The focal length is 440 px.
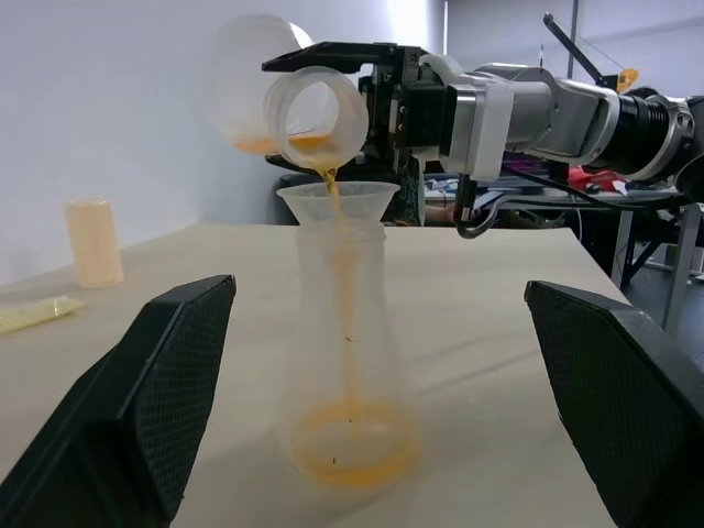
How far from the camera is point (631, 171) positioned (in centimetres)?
32.2

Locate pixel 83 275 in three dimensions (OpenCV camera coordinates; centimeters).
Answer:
(-34.8, 1.3, 55.6)

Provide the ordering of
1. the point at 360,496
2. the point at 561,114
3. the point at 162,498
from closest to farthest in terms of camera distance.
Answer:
the point at 162,498 < the point at 360,496 < the point at 561,114

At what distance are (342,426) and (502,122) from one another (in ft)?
0.65

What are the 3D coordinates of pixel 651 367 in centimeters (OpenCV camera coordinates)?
(4.4, 1.5, 6.3)

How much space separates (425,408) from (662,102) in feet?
0.91

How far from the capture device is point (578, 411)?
80mm

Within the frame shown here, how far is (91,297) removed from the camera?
52.1 centimetres

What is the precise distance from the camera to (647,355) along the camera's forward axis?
0.212 ft

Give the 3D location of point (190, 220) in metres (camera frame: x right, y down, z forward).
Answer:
(-0.313, -0.088, 0.842)

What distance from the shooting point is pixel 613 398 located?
0.228ft

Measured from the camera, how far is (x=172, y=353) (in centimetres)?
6.7

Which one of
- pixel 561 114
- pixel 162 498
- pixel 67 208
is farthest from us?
pixel 67 208

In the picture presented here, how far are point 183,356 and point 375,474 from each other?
0.600ft

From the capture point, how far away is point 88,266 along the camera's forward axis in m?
0.55

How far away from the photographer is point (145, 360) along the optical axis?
63 mm

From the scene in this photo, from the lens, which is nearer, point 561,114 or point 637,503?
point 637,503

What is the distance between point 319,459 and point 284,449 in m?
0.02

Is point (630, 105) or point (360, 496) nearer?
point (360, 496)

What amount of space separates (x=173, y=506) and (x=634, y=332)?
0.08m

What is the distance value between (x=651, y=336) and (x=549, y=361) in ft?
0.09

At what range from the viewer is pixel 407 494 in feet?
0.69

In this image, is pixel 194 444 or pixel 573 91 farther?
pixel 573 91
